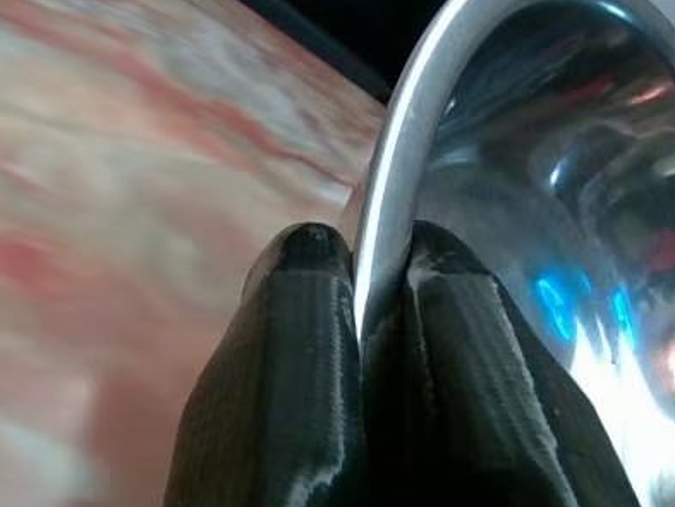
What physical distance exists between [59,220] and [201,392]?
21.9cm

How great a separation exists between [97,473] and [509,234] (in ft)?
0.42

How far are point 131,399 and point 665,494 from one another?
6.03 inches

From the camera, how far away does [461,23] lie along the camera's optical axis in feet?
0.34

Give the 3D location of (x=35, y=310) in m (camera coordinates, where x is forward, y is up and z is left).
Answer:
(0.222, -0.018, 0.097)

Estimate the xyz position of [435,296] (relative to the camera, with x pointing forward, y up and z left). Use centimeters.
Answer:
(7.5, -0.4, -1.0)

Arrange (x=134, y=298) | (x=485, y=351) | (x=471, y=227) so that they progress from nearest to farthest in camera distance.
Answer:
1. (x=485, y=351)
2. (x=471, y=227)
3. (x=134, y=298)

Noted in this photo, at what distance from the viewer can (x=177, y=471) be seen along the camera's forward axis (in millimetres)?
63

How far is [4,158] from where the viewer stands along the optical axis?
0.877 ft

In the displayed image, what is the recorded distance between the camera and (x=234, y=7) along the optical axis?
0.72 meters

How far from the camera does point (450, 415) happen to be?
0.211ft

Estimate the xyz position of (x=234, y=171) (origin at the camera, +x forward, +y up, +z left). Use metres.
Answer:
(0.408, 0.049, 0.061)

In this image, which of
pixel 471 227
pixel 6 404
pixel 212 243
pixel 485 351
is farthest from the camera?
pixel 212 243

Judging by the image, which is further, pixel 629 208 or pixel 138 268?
pixel 138 268

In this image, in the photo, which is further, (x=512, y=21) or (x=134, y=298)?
(x=134, y=298)

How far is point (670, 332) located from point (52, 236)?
0.20 meters

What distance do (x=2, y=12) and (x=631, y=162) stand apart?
32.9 centimetres

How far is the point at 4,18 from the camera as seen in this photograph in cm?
35.5

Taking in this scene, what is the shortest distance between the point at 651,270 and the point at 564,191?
0.118 ft

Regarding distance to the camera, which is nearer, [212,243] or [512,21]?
[512,21]

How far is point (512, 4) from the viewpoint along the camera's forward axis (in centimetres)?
11.4

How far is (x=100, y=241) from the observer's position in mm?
270

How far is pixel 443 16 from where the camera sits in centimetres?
10.2
